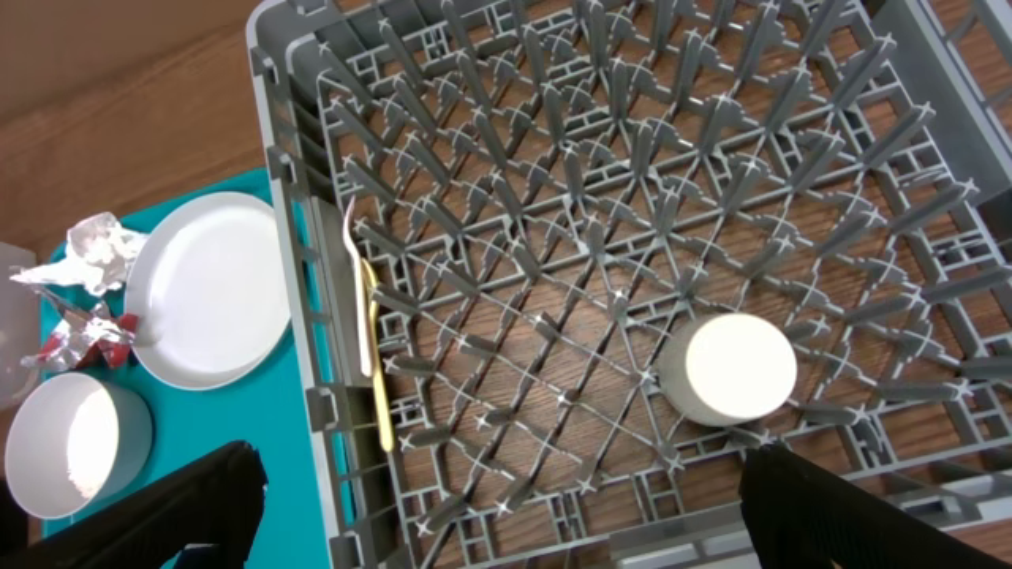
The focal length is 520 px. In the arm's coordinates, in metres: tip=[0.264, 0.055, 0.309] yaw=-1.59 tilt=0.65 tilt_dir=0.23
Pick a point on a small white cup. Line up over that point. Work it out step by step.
Small white cup: pixel (725, 365)
Going straight down, the gripper lands at: (578, 408)
Offset right in the image ≈ 0.084 m
Offset up in the image ≈ 0.027 m
Image right, in the arm's axes = (cos(yaw), sin(yaw)) = (cos(-1.59), sin(-1.59)) = (-0.019, -1.000)
Image up, in the arm's axes = (-sin(yaw), cos(yaw)) = (1.000, -0.019)
Move = offset right × image right + offset up × image up = 0.084 × (-0.019, -1.000) + 0.027 × (1.000, -0.019) = (0.025, -0.085) m
Target = tip + move = (0.264, 0.055) + (0.025, -0.085) = (0.289, -0.030) m
Length of the move = √(0.025² + (-0.085)²) = 0.089 m
Already lined up (within 0.02 m)? 0.089 ≥ 0.02, so no
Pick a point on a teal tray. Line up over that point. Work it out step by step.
Teal tray: pixel (250, 411)
Going straight down, the gripper lands at: (578, 408)
Offset right in the image ≈ -0.292 m
Offset up in the image ≈ -0.007 m
Image right, in the arm's axes = (cos(yaw), sin(yaw)) = (cos(-1.59), sin(-1.59)) = (-0.019, -1.000)
Image up, in the arm's axes = (-sin(yaw), cos(yaw)) = (1.000, -0.019)
Move = offset right × image right + offset up × image up = -0.292 × (-0.019, -1.000) + (-0.007) × (1.000, -0.019) = (-0.001, 0.292) m
Target = tip + move = (0.264, 0.055) + (-0.001, 0.292) = (0.263, 0.347) m
Length of the move = √((-0.001)² + 0.292²) = 0.292 m
Already lined up (within 0.02 m)? 0.292 ≥ 0.02, so no
